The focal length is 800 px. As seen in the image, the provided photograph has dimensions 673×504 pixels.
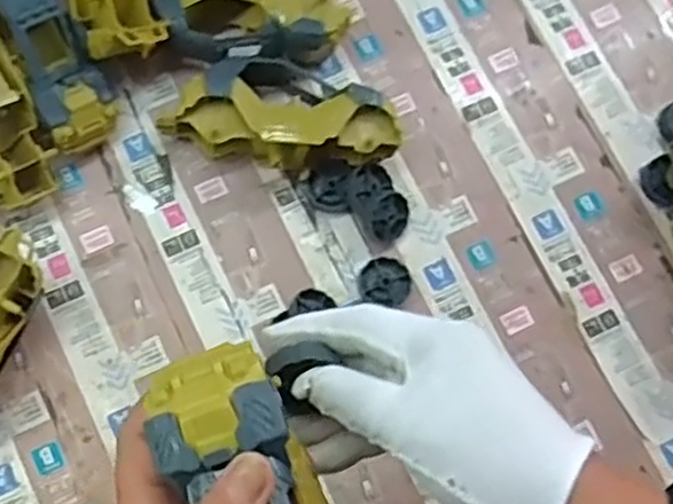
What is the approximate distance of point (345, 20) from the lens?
0.616 metres

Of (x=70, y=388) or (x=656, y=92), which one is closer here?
(x=70, y=388)

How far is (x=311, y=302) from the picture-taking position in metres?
0.591

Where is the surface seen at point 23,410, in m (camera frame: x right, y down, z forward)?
(-0.226, 0.115, 0.554)

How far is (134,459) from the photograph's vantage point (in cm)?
34.7

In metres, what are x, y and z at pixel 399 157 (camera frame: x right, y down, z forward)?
(0.047, -0.073, 0.639)

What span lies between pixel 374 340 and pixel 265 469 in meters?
0.084

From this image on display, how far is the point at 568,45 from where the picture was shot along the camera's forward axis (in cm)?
68.3

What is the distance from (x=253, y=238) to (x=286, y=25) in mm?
159

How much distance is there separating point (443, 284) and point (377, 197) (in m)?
0.084

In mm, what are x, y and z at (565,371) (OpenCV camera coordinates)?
(167, 89, 623)

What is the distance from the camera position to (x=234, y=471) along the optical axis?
0.313 m

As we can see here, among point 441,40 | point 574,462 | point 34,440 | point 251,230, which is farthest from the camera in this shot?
point 441,40

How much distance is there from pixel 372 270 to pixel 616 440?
0.706ft

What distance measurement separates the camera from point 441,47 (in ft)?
2.209

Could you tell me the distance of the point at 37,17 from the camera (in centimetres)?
55.5

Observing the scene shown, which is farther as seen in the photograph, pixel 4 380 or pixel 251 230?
pixel 251 230

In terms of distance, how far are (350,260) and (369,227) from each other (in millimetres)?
30

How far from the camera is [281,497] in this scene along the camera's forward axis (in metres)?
0.322

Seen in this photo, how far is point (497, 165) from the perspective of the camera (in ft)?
2.143

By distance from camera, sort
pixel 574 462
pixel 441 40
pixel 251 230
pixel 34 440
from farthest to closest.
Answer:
pixel 441 40 → pixel 251 230 → pixel 34 440 → pixel 574 462

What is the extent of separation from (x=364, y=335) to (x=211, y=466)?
0.093m
